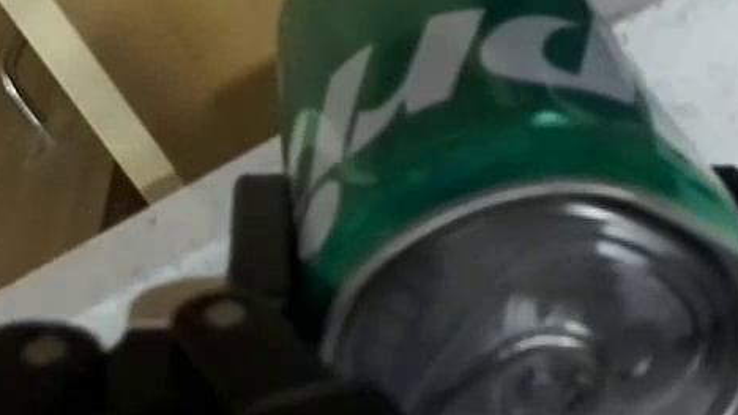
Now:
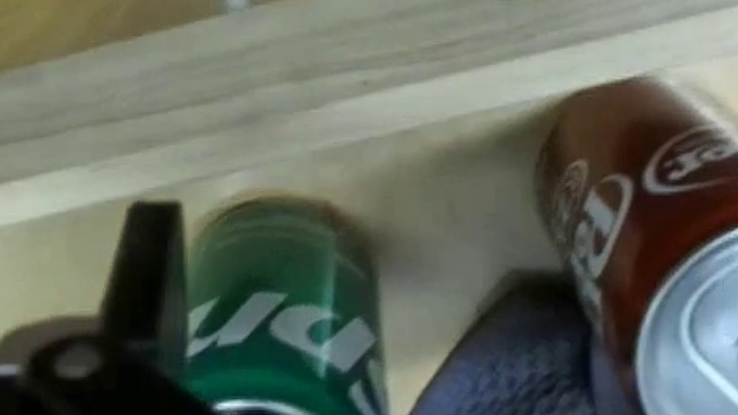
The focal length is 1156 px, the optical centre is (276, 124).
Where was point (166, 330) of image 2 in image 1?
on the gripper
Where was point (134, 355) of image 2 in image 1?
on the gripper
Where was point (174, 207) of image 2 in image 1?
on the gripper
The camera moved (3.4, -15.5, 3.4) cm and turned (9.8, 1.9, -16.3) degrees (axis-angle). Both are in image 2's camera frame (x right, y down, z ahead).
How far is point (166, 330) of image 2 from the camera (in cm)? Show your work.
Same point in image 1: it moves with the camera, so can't triangulate
Estimated depth ≈ 13.1 cm
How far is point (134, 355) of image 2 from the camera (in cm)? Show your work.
Same point in image 1: it moves with the camera, so can't triangulate
Estimated depth ≈ 11.9 cm
